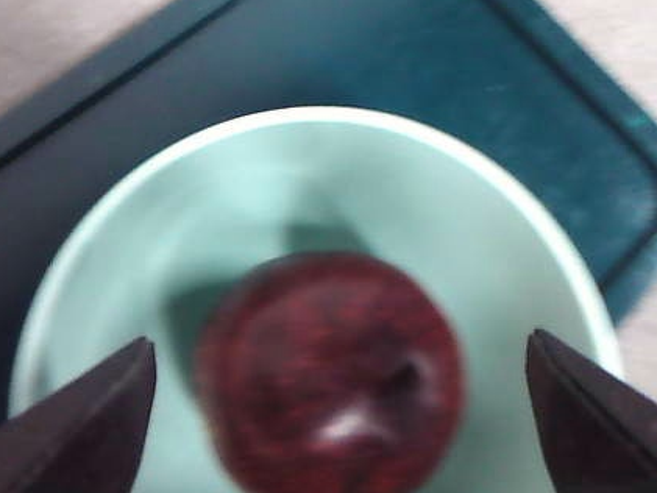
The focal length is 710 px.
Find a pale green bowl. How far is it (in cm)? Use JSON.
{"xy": [264, 186], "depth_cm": 18.5}
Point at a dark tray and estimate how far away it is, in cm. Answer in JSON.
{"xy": [372, 3], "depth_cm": 23.7}
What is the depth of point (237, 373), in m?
0.149
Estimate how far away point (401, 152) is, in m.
0.169
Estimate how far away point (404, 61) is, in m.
0.233
